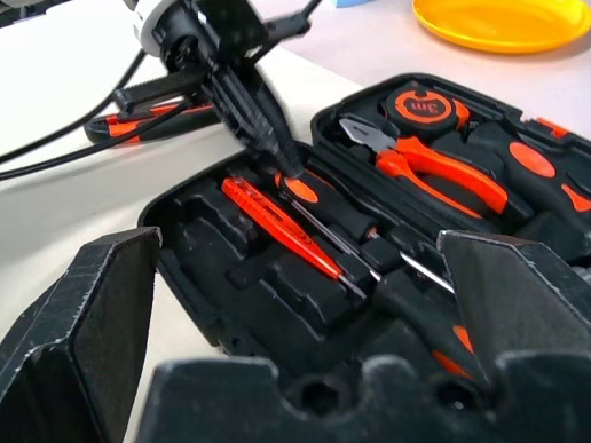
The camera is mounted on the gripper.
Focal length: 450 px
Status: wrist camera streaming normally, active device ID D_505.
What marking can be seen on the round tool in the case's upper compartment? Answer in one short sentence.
It is marked "3M" on its round face.

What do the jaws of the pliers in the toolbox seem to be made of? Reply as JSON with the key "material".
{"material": "metal"}

Depth reading at the tape measure @ x=419, y=107?
362 mm.

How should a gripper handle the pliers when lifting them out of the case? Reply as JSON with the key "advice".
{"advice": "Grip them by the coated handles, keep the handles from springing open, and lift them straight up out of their slot."}

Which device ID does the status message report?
D_505

Can you see whether the slim orange tester screwdriver @ x=278, y=228 or the surface at x=359, y=358 is farther from the camera?
The slim orange tester screwdriver @ x=278, y=228.

